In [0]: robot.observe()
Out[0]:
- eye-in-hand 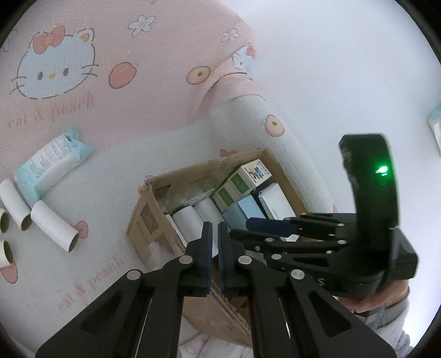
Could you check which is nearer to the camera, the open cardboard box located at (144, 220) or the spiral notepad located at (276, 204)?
open cardboard box
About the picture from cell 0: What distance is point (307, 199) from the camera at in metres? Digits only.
0.349
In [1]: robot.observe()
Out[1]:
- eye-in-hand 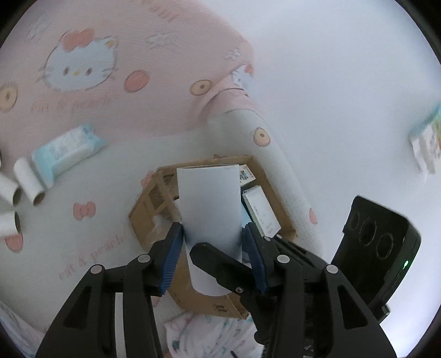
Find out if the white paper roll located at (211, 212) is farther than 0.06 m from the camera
Yes.
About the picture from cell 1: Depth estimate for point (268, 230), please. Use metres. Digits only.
0.381
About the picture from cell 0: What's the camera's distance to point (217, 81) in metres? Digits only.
0.393
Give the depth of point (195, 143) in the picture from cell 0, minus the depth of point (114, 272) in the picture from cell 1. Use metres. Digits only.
0.436
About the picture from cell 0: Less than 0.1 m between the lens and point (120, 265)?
No.
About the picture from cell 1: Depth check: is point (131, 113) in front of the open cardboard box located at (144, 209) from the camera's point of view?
No.
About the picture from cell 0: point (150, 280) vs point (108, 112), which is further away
point (108, 112)
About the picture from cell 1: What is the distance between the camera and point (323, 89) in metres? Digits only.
0.449
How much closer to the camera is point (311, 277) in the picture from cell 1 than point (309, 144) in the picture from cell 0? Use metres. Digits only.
0.361
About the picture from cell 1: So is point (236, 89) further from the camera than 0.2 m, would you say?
Yes.
